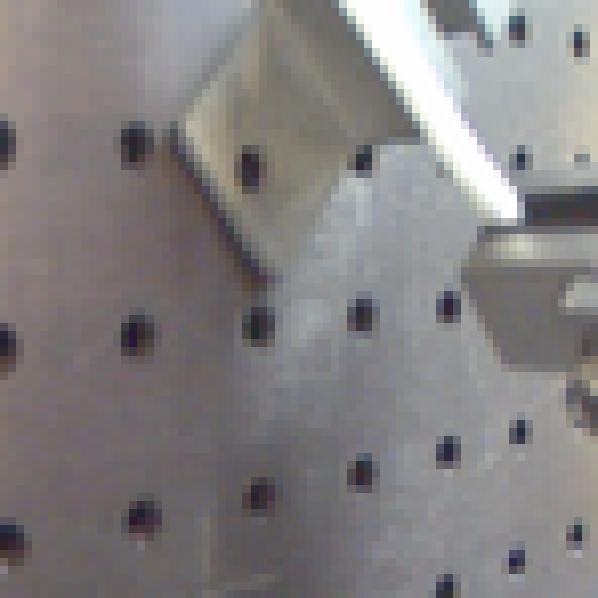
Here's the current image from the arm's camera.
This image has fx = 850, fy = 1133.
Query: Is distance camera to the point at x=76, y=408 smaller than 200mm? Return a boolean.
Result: true
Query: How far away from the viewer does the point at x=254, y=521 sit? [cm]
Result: Roughly 15.3cm.
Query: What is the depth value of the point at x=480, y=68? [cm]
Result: Looks like 18.3cm.
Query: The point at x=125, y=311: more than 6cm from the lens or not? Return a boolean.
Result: true
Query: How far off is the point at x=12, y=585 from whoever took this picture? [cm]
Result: It's 12.7cm away.
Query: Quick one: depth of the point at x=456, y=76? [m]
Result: Looks like 0.140m.
